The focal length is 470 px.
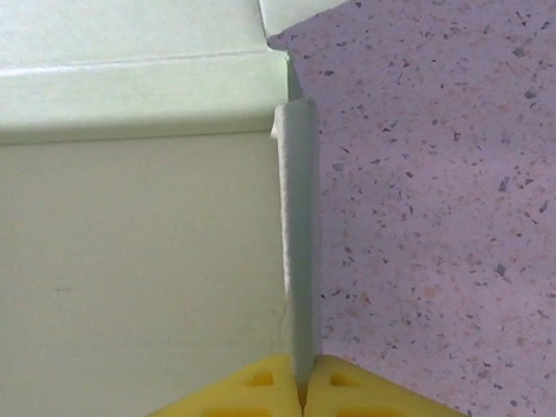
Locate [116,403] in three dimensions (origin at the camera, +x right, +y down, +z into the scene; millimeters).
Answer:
(-42, 51, 125)

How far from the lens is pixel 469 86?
18.1 cm

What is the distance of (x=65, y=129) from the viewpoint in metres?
0.129

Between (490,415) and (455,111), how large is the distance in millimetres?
113

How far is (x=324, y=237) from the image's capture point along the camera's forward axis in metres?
0.185

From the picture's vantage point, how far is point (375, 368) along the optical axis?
17.7cm

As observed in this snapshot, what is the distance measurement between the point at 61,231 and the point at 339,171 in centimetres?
10.3

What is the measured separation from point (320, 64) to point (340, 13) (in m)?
0.023

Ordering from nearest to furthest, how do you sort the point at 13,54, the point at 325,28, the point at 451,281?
the point at 13,54, the point at 451,281, the point at 325,28

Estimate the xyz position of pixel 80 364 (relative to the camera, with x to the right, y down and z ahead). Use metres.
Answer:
(-0.052, 0.041, 0.126)

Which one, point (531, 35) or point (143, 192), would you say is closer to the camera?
point (143, 192)

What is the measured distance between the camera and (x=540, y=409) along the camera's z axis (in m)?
0.164

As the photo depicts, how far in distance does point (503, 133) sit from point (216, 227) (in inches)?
4.70

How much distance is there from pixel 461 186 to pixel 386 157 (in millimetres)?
30

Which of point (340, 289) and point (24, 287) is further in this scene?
point (340, 289)

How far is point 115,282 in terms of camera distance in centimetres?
12.6

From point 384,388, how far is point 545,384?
4.85 inches

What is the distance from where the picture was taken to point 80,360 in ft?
0.412

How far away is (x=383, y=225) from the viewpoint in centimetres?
18.2

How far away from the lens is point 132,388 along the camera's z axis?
125mm

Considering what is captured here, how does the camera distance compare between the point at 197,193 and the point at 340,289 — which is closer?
the point at 197,193

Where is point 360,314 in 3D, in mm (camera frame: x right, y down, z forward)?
(32, 41, 180)

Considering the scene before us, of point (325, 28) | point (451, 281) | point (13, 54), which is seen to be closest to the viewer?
point (13, 54)
